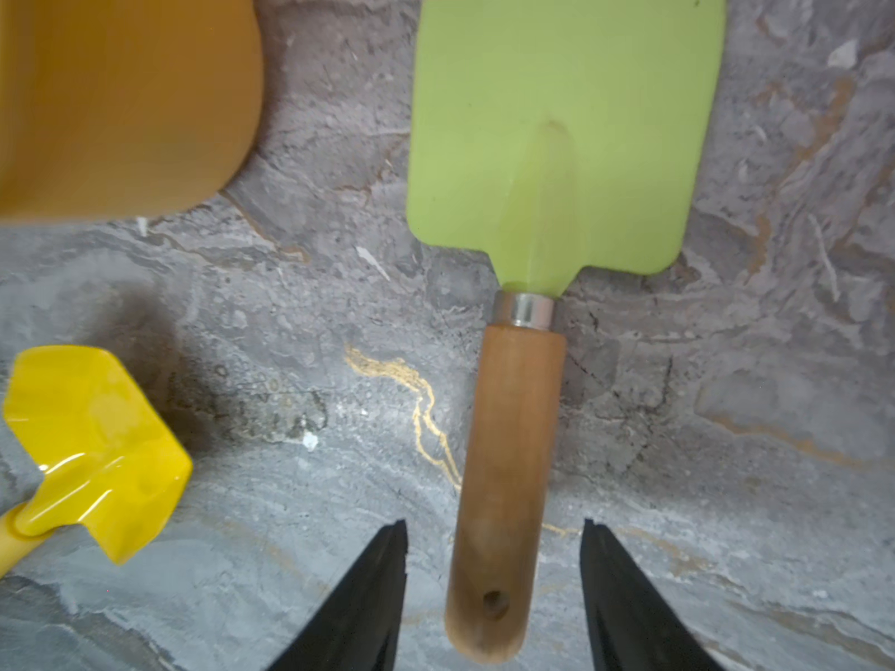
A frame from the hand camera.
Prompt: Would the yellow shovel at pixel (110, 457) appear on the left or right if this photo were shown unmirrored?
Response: Left.

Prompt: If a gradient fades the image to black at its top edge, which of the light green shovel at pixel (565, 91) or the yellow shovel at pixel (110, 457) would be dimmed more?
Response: The light green shovel.

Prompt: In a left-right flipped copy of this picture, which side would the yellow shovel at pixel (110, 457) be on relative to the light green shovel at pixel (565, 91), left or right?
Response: Right.

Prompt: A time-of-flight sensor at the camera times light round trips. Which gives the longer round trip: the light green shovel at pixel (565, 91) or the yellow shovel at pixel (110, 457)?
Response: The yellow shovel.

